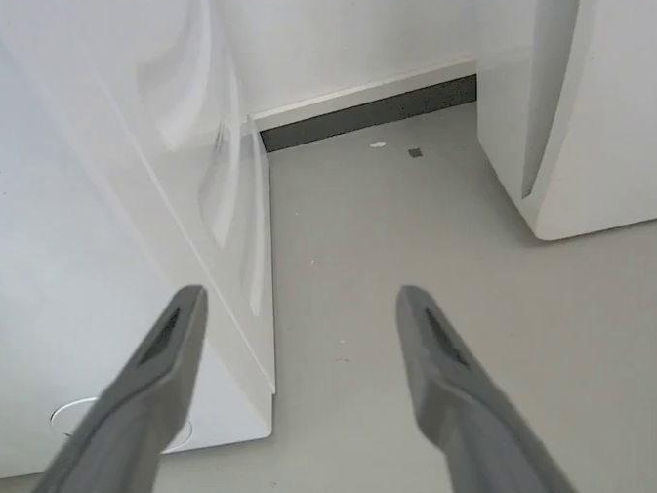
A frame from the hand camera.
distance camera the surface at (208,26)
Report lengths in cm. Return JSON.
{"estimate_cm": 55.8}
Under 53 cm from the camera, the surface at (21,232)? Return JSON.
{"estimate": true}
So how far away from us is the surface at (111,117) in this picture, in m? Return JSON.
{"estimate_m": 0.246}
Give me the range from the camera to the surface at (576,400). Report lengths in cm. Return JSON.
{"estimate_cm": 41.6}
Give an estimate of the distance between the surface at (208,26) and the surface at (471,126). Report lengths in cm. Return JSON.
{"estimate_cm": 39.7}
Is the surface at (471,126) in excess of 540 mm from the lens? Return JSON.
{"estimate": true}
